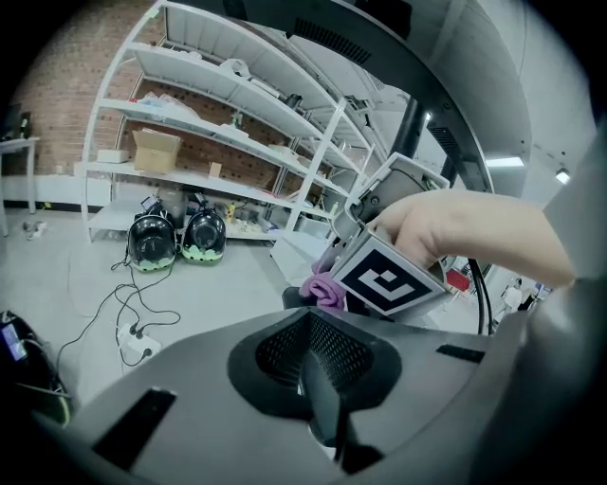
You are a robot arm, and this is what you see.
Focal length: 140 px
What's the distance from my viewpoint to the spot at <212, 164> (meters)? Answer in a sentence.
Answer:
It's roughly 1.02 metres from the lens.
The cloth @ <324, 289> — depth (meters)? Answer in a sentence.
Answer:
The cloth @ <324, 289> sits about 0.18 metres away.
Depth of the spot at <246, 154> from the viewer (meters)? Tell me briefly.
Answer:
Around 1.55 metres.
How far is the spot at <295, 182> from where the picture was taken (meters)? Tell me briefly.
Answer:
Depth: 2.21 metres.
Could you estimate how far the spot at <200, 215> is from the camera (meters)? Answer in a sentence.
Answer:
The spot at <200, 215> sits about 0.92 metres away.
